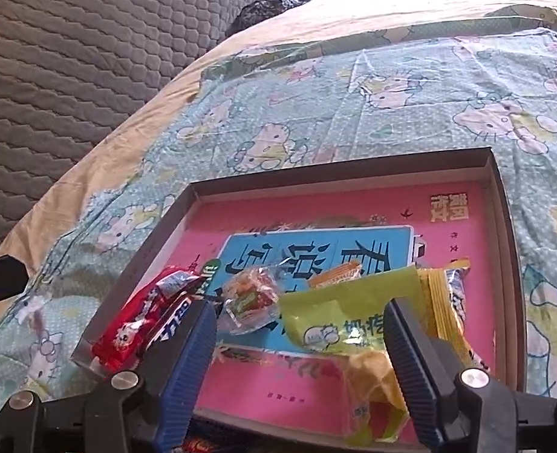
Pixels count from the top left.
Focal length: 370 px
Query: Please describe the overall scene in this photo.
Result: A shallow box with a pink and blue printed interior rests on a light blue cloth patterned with cartoon characters. Several colourful snack packets lie inside it, and dark gripper fingers reach in from the bottom of the view. A grey quilted surface is visible in the upper left.
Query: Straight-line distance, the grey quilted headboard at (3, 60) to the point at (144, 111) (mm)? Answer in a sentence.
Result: The point at (144, 111) lies at a distance from the grey quilted headboard at (3, 60) of about 348 mm.
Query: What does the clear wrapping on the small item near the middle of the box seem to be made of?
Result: It seems to be made of thin transparent plastic.
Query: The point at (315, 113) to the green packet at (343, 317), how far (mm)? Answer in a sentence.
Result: The real-world distance between the point at (315, 113) and the green packet at (343, 317) is approximately 326 mm.
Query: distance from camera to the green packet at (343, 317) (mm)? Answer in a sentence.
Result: The picture puts the green packet at (343, 317) at a depth of 195 mm.
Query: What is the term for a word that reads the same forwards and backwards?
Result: A palindrome
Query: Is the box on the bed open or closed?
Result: The box is open at the top.
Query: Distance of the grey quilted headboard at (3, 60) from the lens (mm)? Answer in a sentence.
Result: Looking through the camera, the grey quilted headboard at (3, 60) is about 547 mm away.
